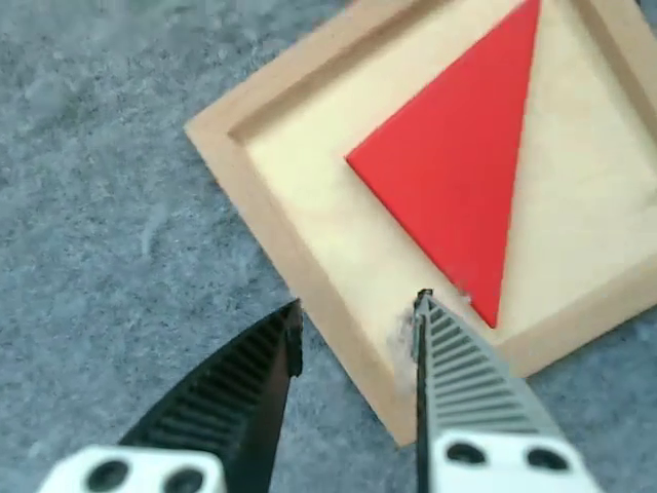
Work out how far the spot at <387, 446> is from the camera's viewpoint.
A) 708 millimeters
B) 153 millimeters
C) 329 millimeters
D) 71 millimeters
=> B) 153 millimeters
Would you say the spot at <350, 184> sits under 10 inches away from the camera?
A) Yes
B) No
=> A) Yes
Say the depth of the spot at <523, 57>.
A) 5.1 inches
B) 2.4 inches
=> A) 5.1 inches
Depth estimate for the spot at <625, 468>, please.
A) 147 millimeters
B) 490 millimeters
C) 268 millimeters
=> A) 147 millimeters
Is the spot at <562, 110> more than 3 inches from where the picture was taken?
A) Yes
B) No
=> A) Yes
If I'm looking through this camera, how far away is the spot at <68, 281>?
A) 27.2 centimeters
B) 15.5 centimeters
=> B) 15.5 centimeters
